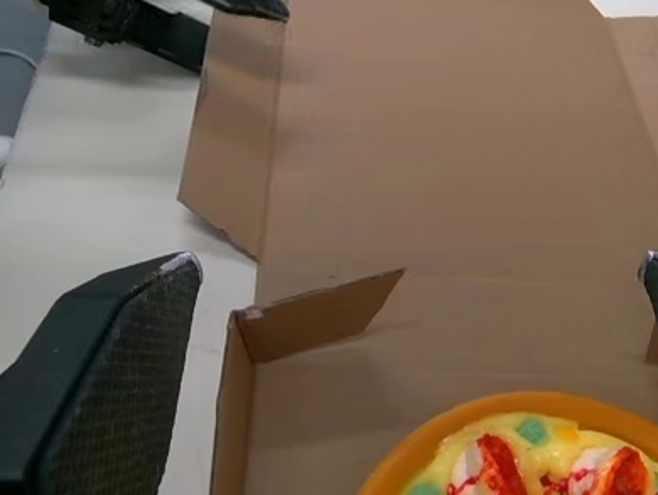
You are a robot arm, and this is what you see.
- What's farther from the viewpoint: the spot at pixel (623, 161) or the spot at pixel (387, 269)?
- The spot at pixel (623, 161) lies farther out.
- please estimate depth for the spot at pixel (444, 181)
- Somewhere near 333 mm.
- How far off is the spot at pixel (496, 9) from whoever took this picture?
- Somewhere near 416 mm.
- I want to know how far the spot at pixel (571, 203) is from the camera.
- About 331 mm from the camera.
